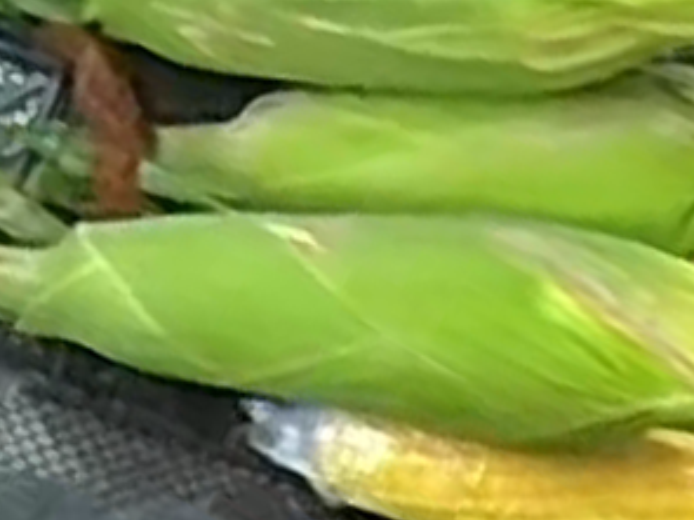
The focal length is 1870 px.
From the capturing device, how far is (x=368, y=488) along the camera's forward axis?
2.346 ft

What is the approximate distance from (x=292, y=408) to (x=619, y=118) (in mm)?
165

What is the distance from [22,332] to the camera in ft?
2.411

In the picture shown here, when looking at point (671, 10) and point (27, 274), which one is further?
point (27, 274)

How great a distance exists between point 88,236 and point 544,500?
0.197 m

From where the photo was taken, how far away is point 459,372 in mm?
657

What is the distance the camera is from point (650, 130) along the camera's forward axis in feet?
2.246

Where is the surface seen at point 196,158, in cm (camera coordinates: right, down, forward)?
(-6.0, -4.0, 75.4)

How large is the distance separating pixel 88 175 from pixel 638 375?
0.778 feet

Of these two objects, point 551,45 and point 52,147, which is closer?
point 551,45

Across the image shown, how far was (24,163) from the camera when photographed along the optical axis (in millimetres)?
750

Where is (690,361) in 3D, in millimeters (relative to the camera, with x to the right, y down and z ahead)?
(118, 35, 634)

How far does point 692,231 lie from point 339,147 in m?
0.139

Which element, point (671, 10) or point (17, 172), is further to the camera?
point (17, 172)

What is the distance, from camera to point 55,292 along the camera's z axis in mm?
715

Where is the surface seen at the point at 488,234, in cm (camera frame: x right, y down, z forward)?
(5.1, -0.9, 67.3)

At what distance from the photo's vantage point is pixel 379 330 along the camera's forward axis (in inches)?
26.07

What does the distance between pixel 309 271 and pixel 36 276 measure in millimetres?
111

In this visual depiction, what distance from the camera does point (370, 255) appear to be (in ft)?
2.209

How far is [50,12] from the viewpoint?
0.777 metres
